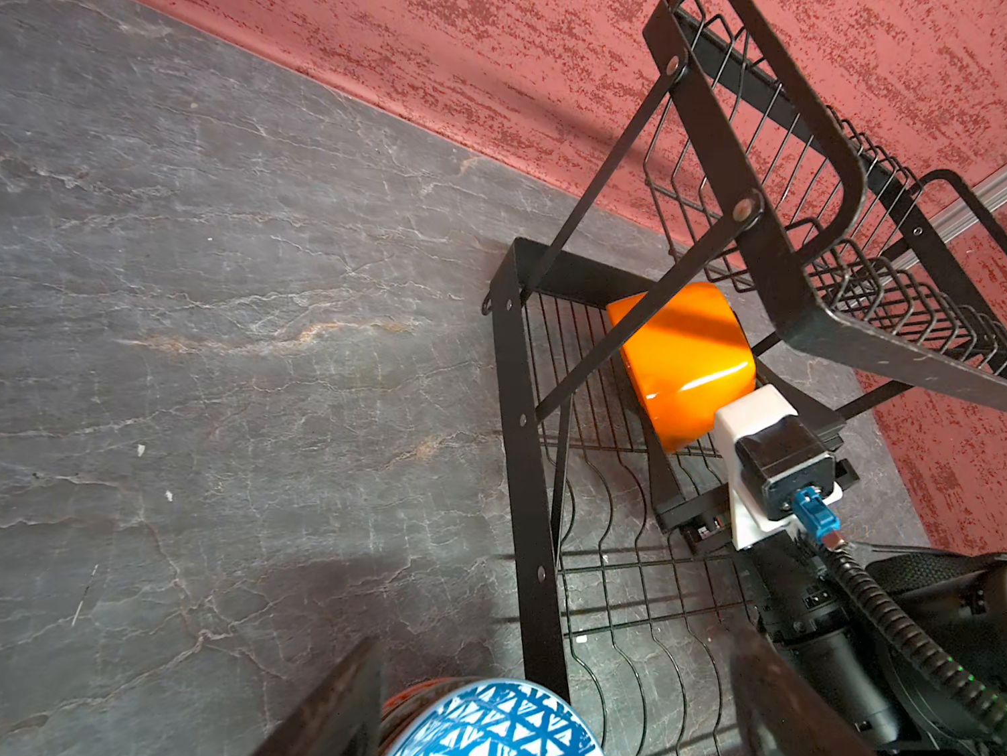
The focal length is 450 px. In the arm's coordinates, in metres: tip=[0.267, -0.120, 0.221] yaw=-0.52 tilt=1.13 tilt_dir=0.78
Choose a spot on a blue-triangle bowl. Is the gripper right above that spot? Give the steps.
Blue-triangle bowl: pixel (490, 747)
Where the gripper would land: (413, 686)
Gap right in the image ~ 0.039 m
Gap up in the image ~ -0.020 m
Image right, in the arm's axes = (cos(yaw), sin(yaw)) = (cos(-0.52), sin(-0.52)) = (0.868, -0.497)
Image up, in the arm's axes = (-sin(yaw), cos(yaw)) = (0.497, 0.868)
Move = gap right * image right + gap up * image up = 0.039 * (0.868, -0.497) + (-0.020) * (0.497, 0.868) = (0.024, -0.037) m
Target = tip + move = (0.267, -0.120) + (0.024, -0.037) = (0.291, -0.157) m
Length of the move = sqrt(0.024**2 + (-0.037)**2) = 0.044 m
Lined up (within 0.02 m)? 0.044 >= 0.02, so no
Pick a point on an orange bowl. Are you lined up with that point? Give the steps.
Orange bowl: pixel (682, 362)
Where the gripper would land: (413, 686)
Gap right in the image ~ 0.133 m
Gap up in the image ~ 0.171 m
Image right, in the arm's axes = (cos(yaw), sin(yaw)) = (cos(-0.52), sin(-0.52)) = (0.868, -0.497)
Image up, in the arm's axes = (-sin(yaw), cos(yaw)) = (0.497, 0.868)
Move = gap right * image right + gap up * image up = 0.133 * (0.868, -0.497) + 0.171 * (0.497, 0.868) = (0.200, 0.082) m
Target = tip + move = (0.267, -0.120) + (0.200, 0.082) = (0.467, -0.038) m
Length of the move = sqrt(0.200**2 + 0.082**2) = 0.216 m
Lined up (within 0.02 m)? 0.216 >= 0.02, so no
